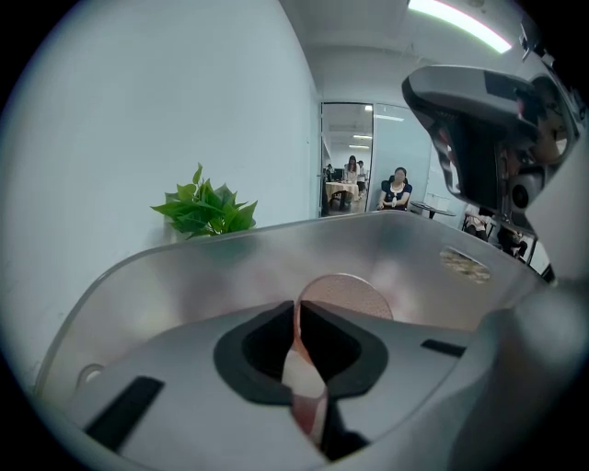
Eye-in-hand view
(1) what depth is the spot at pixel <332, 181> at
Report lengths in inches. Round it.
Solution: It's about 120 in away.
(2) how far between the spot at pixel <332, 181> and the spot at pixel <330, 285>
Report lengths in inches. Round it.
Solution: I'd say 131 in.
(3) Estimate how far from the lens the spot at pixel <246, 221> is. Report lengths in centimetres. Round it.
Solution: Approximately 28 cm.
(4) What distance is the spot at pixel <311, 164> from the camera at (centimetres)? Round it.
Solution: Looks like 163 cm.
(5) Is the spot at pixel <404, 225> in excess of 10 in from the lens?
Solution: no
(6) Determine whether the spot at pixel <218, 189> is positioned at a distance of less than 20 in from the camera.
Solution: yes
